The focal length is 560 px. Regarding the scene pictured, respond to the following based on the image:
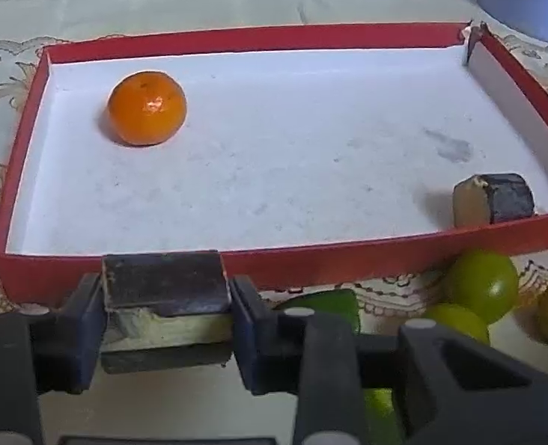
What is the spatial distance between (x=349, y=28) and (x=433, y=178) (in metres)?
0.129

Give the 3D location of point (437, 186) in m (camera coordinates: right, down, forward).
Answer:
(0.094, -0.018, 0.310)

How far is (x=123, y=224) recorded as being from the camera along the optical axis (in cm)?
27.0

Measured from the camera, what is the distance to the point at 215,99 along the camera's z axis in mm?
350

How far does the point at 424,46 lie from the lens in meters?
0.391

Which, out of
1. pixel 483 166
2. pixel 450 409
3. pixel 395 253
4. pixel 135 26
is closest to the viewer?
pixel 450 409

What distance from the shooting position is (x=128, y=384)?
21.0 centimetres

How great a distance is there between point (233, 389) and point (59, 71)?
0.244m

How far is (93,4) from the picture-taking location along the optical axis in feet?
1.508

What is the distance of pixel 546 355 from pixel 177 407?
16.6 cm

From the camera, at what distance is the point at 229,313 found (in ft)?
0.440

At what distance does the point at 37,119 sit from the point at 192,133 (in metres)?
0.092

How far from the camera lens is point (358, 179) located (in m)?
0.309

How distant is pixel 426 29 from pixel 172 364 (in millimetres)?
331

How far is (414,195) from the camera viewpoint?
0.303 meters

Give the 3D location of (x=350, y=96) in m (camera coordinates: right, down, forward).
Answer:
(0.052, -0.082, 0.364)

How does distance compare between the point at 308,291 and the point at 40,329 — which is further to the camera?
the point at 308,291

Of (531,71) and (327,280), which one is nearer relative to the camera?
(327,280)

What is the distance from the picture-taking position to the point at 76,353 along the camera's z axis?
96 mm

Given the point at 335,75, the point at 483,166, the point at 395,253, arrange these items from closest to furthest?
the point at 395,253, the point at 483,166, the point at 335,75

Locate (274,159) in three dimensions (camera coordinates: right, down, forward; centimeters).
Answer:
(0.0, -3.5, 31.4)

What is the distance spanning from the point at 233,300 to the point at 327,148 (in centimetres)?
20.6
